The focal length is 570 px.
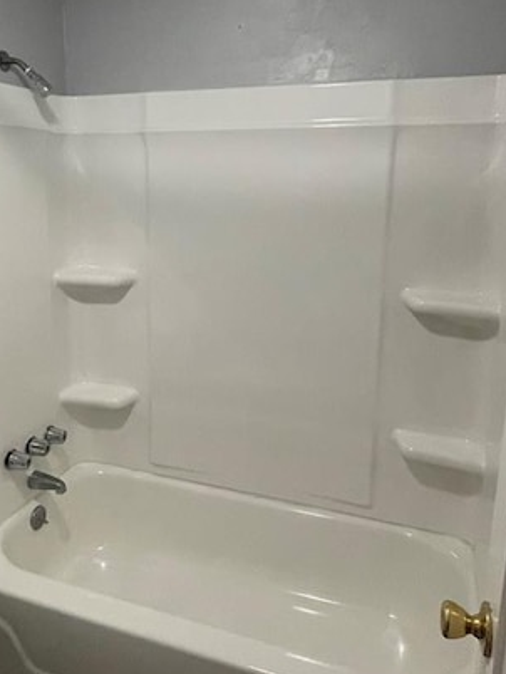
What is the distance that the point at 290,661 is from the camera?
57.7 inches

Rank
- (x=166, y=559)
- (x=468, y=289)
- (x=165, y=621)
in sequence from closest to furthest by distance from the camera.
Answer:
(x=165, y=621)
(x=468, y=289)
(x=166, y=559)

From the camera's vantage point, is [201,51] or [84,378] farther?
[84,378]

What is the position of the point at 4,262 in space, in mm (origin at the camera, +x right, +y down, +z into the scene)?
(-810, -247, 1772)

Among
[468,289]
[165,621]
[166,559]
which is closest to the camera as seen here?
[165,621]

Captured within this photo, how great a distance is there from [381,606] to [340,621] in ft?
0.47

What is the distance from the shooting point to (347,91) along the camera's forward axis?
1763 millimetres

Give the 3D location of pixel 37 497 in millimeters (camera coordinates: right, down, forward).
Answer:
(-780, 560, 2053)

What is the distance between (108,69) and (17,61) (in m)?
0.40

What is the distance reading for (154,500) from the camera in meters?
2.25

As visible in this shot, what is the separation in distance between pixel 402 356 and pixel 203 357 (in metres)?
0.69

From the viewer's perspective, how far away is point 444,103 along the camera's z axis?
67.2 inches

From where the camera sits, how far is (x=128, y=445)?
7.49ft

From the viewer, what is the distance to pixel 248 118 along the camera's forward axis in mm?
1856

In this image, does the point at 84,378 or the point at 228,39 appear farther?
the point at 84,378

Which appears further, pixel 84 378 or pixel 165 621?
pixel 84 378

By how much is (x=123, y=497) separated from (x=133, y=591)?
333mm

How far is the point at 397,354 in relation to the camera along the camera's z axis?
192cm

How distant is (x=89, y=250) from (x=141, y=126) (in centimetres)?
51

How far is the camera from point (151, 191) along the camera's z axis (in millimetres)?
2010

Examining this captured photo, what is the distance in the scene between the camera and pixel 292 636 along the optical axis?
198 centimetres

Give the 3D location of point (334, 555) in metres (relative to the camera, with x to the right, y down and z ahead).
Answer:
(0.26, 0.73, 2.08)

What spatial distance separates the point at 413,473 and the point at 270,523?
1.74 feet
